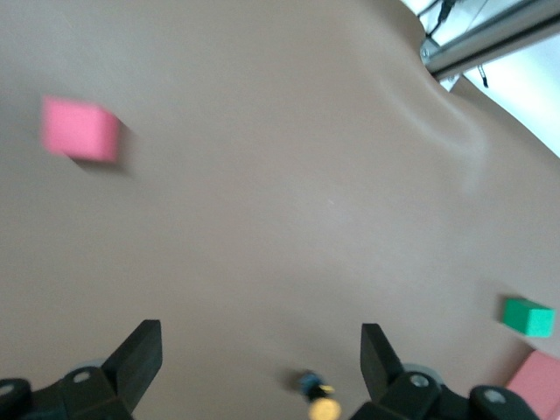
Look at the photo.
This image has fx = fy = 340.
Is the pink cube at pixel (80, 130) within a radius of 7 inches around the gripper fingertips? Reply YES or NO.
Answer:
NO
